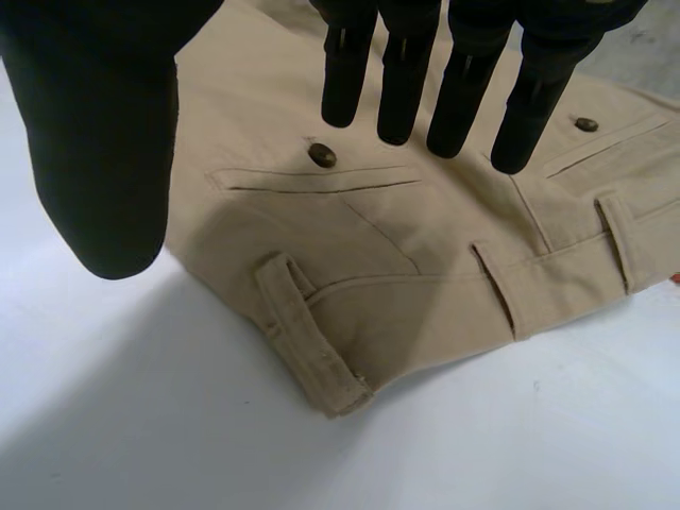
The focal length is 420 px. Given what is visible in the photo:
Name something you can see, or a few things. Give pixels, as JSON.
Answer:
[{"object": "pocket button", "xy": [323, 155]}]

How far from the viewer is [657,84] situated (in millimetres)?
583
